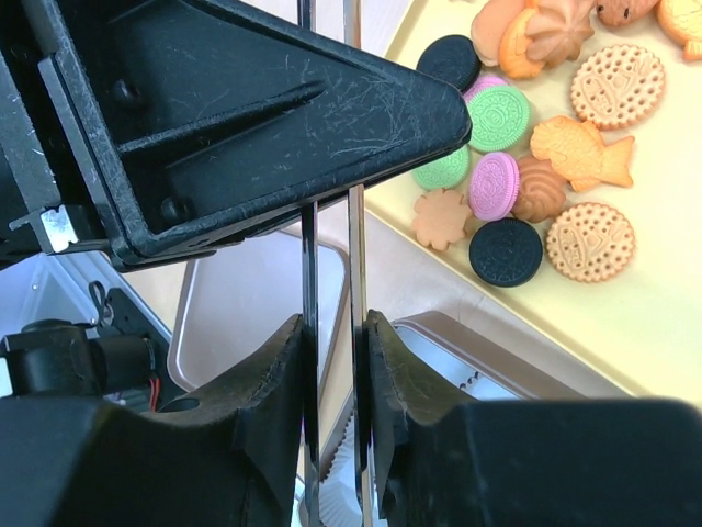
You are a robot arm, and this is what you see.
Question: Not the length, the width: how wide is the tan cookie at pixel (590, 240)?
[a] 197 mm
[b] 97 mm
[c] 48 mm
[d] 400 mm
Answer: [c] 48 mm

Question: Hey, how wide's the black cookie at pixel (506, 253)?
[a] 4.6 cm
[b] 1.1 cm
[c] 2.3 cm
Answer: [a] 4.6 cm

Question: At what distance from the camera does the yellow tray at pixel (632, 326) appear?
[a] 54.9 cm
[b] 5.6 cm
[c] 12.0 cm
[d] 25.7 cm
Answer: [d] 25.7 cm

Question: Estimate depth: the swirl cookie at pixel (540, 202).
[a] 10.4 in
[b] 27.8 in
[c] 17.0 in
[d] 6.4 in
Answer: [a] 10.4 in

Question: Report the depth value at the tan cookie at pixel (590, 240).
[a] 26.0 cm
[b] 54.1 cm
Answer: [a] 26.0 cm

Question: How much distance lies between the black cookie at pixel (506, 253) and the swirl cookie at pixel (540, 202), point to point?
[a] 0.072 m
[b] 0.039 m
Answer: [b] 0.039 m

